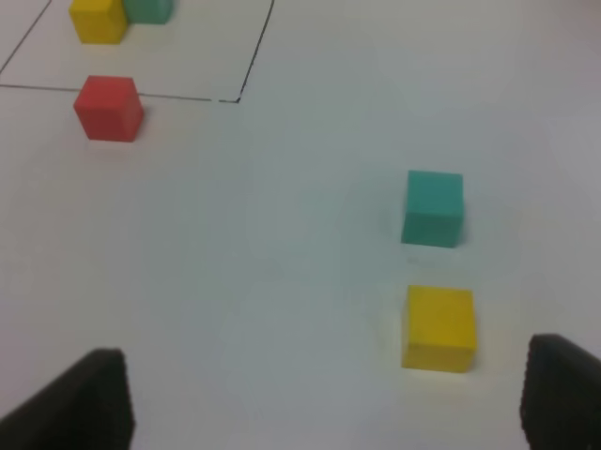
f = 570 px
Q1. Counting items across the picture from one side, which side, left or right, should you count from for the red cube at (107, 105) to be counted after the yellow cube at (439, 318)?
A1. right

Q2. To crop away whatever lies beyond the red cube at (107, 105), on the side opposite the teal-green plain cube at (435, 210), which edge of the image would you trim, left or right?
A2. left

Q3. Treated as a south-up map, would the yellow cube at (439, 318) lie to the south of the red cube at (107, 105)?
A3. no

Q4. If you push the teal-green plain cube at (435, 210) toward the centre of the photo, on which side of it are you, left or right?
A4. right

